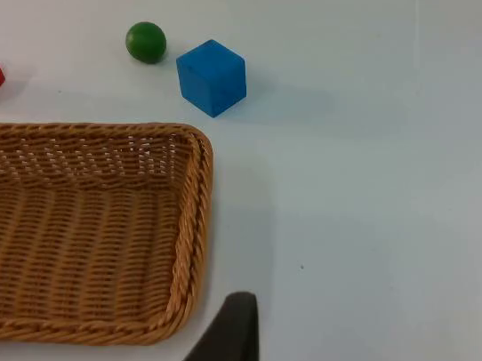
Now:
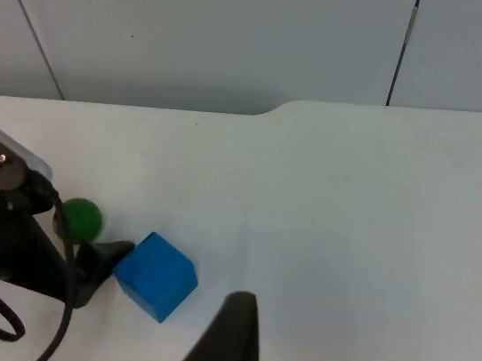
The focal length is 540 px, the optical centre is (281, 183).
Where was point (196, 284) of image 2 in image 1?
[245, 95]
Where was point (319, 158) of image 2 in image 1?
[355, 23]
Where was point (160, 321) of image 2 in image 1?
[213, 116]
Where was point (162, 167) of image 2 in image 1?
[216, 24]
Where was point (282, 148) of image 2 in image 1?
[322, 15]
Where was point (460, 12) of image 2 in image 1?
out of view
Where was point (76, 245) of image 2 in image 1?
[143, 59]
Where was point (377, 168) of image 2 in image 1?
[407, 31]
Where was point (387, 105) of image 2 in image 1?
out of view
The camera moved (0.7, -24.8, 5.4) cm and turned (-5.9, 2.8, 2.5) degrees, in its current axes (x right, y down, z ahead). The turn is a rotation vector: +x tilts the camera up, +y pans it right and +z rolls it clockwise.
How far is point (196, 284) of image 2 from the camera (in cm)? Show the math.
Match in image 1: (245, 95)
Lens distortion: small
Corrected for the turn = (245, 95) rotated by (5.9, -2.8, -2.5) degrees = (212, 38)
Parallax in y = 38 - 284 = -246 px
Pixels from centre = 38 - 183 = -145 px
Depth = (focal length × move down - pixels from centre × move ahead) / parallax = (540 × (-24.8) - (-145) × 5.4) / (-246) = (-13392 - (-783)) / (-246) = -12609 / (-246) = 51.3 cm
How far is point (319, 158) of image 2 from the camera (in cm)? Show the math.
Match in image 1: (355, 23)
Lens distortion: small
Corrected for the turn = (355, 23) rotated by (5.9, -2.8, -2.5) degrees = (322, -41)
Parallax in y = -41 - 158 = -199 px
Pixels from centre = -41 - 183 = -224 px
Depth = (focal length × move down - pixels from centre × move ahead) / parallax = (540 × (-24.8) - (-224) × 5.4) / (-199) = (-13392 - (-1209.6)) / (-199) = -12182.4 / (-199) = 61.2 cm
